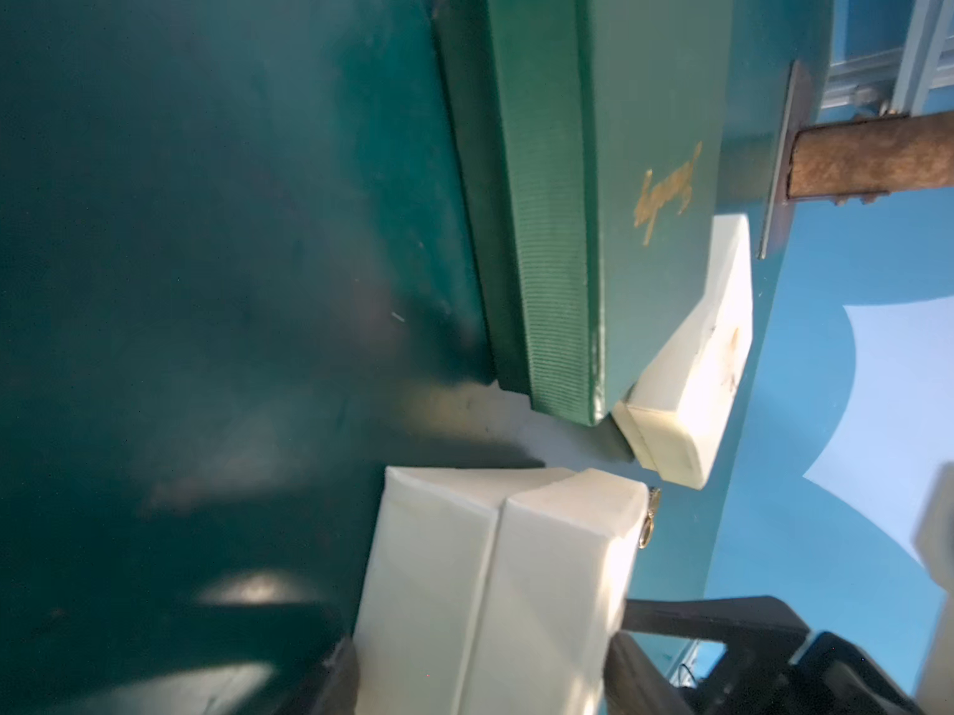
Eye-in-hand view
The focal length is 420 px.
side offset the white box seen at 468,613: 3 mm left.
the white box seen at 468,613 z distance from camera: 81 mm.
